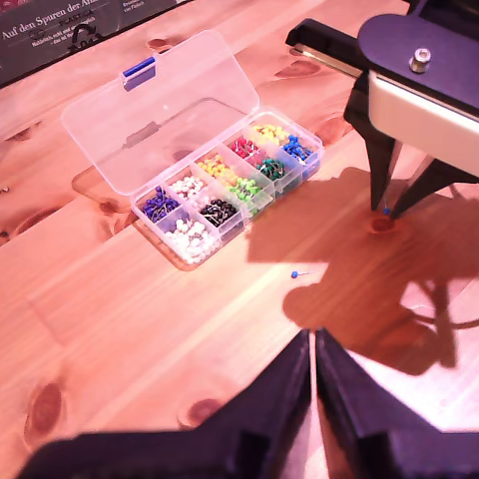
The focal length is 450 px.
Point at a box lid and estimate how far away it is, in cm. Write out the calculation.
Location: (158, 114)
Edges: (89, 157), (237, 64)
Apparent size = sqrt((237 - 89)^2 + (157 - 64)^2) = 175 px
Physical size ≈ 13.0 cm
Depth = focal length * physical size / apparent size = 450 * 13.0 / 175 = 33.4 cm
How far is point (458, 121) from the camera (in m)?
0.136
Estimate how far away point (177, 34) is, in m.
0.425
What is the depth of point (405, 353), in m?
0.252
